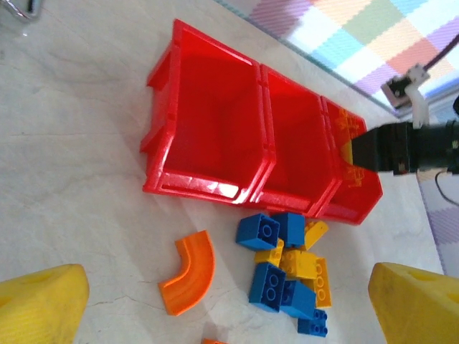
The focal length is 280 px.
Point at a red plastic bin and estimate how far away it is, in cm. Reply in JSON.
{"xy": [208, 145], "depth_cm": 36.7}
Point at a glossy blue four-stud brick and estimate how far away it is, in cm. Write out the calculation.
Position in the image: (292, 222)
Endpoints: (288, 213), (288, 246)
Size in the image = 246 - 213 = 33 px
Real size: about 4.3 cm
Distance from the camera = focal length * real size / size in the image = 280 * 4.3 / 33 = 36.5 cm
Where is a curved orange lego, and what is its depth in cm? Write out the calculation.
Position in the image: (183, 290)
Endpoints: (171, 315), (206, 231)
Size in the image = sqrt((206 - 171)^2 + (315 - 231)^2) = 91 px
Real size: about 8.7 cm
Distance from the camera = focal length * real size / size in the image = 280 * 8.7 / 91 = 26.8 cm
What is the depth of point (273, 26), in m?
0.570
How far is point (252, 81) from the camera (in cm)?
34.9
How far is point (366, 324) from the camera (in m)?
0.436
